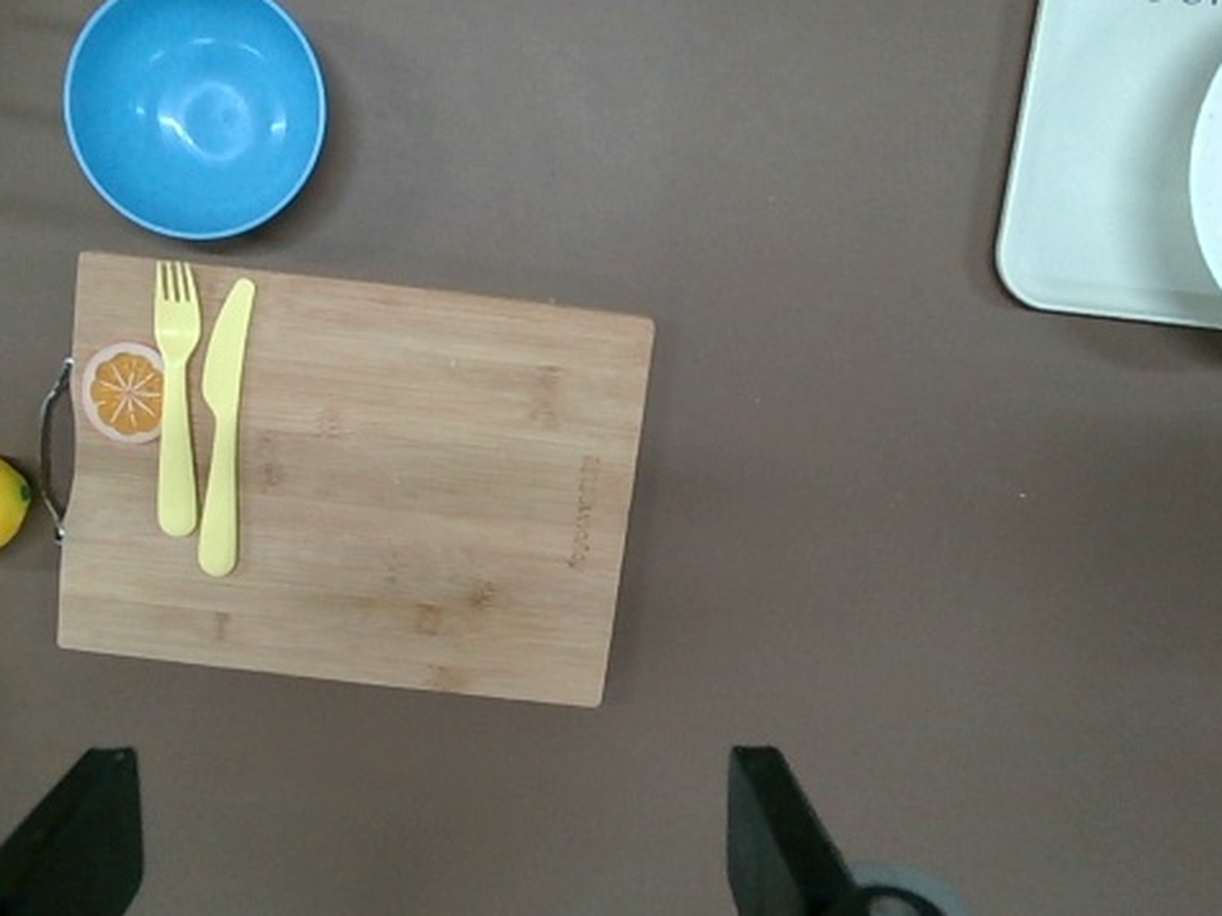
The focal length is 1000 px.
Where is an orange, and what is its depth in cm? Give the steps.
Position in the image: (122, 387)
Endpoints: (118, 441), (124, 343)
Apparent span = √((124 − 118)² + (441 − 343)²) = 98 px
Real span ≈ 5.6 cm
Distance = focal length × real span / apparent span = 1000 × 5.6 / 98 = 57.1 cm
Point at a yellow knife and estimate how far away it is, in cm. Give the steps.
Position in the image: (225, 356)
Endpoints: (211, 575), (231, 287)
Apparent span = √((231 − 211)² + (575 − 287)²) = 289 px
Real span ≈ 16.8 cm
Distance = focal length × real span / apparent span = 1000 × 16.8 / 289 = 58.1 cm
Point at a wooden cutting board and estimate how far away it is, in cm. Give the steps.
Position in the image: (436, 443)
Endpoints: (74, 448), (626, 514)
Apparent span = √((626 − 74)² + (514 − 448)²) = 556 px
Real span ≈ 32.2 cm
Distance = focal length × real span / apparent span = 1000 × 32.2 / 556 = 57.9 cm
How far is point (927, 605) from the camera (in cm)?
61.0
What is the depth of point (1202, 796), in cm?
62.8
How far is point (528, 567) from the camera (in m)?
0.588
